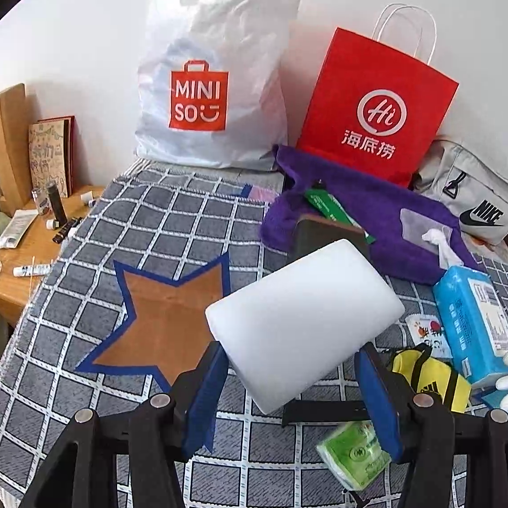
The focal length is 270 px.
### Any idea how wide the white foam block near (x=286, y=329) is? Report lengths in inches.
1.9 inches

### Please identify which of the white plastic bag near (x=212, y=107) and the white foam block near (x=286, y=329) is nearest the camera.
The white foam block

